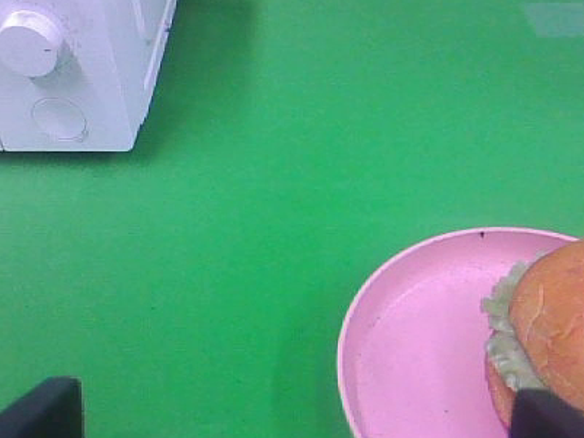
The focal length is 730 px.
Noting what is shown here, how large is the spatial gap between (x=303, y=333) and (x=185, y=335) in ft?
0.23

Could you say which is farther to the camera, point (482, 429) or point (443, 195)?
point (443, 195)

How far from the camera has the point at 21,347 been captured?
429 mm

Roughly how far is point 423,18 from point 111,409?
0.47 metres

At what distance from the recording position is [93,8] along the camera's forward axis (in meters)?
0.44

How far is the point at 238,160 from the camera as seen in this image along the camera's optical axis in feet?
1.79

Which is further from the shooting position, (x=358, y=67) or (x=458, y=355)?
(x=358, y=67)

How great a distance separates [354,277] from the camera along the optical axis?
0.46 m

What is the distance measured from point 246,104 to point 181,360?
249 millimetres

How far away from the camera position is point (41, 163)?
546 millimetres

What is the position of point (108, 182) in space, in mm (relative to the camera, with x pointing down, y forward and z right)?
(-26, 530, -132)

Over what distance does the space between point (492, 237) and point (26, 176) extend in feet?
1.09

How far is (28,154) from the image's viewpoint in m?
0.55

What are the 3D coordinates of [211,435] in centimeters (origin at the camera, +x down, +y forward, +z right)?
(11.6, 38.6, -4.3)

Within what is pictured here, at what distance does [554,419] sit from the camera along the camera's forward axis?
0.345 ft

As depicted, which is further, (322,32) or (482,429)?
(322,32)

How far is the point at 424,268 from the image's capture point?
17.60 inches

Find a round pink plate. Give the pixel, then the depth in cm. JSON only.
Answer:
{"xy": [420, 403], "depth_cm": 39.4}
